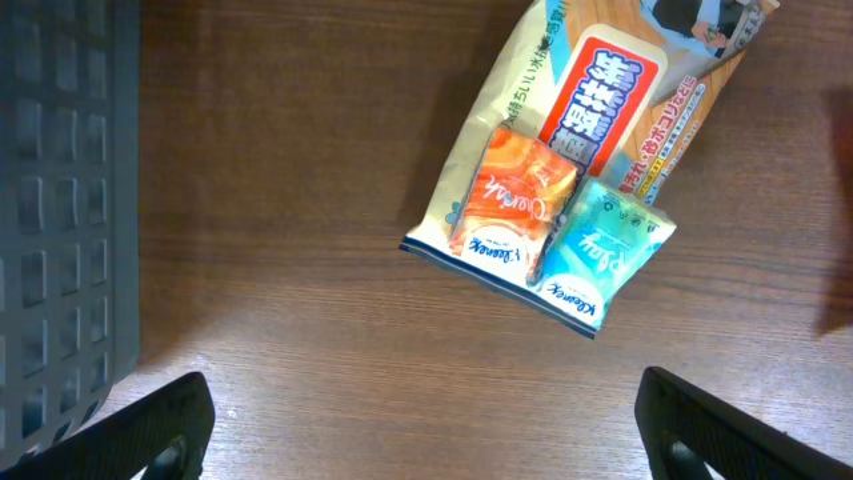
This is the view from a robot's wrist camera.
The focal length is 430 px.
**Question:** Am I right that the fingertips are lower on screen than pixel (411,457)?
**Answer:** No

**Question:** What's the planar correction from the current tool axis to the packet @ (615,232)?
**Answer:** Right: 0.100 m, down: 0.025 m

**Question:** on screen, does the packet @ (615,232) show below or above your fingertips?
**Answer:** Above

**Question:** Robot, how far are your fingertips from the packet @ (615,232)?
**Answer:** Around 0.171 m

